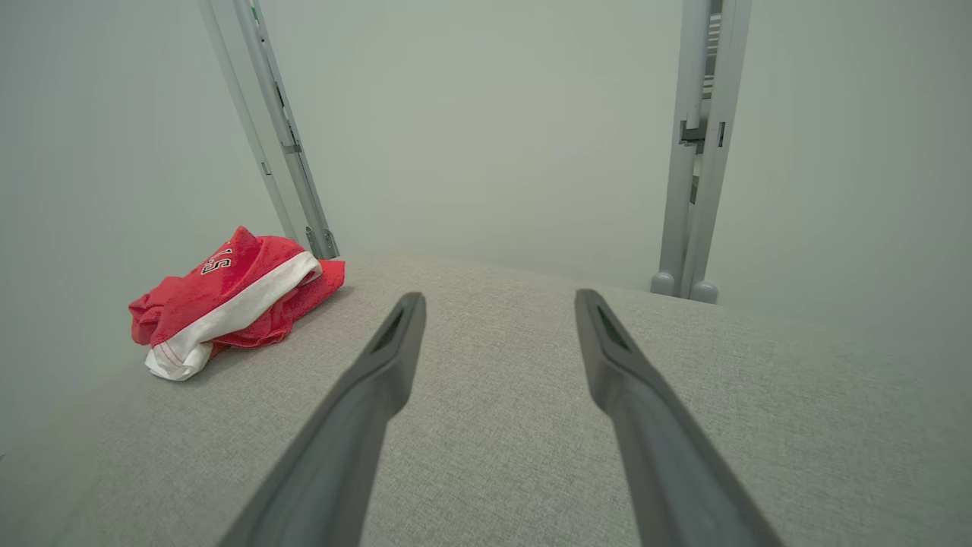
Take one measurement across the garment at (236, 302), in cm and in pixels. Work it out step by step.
Physical span: about 10.5 cm
Opposite edges: (206, 258), (266, 345)
Span in the image = sqrt((266 - 206)^2 + (345 - 258)^2) = 106 px
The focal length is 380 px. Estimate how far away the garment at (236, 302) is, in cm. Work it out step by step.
Distance = focal length * physical span / span in the image = 380 * 10.5 / 106 = 37.6 cm
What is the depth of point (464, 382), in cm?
30.6
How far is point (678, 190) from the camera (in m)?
0.62
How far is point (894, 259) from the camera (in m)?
0.49
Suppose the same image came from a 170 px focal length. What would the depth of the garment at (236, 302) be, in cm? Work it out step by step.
Distance = focal length * physical span / span in the image = 170 * 10.5 / 106 = 16.8 cm
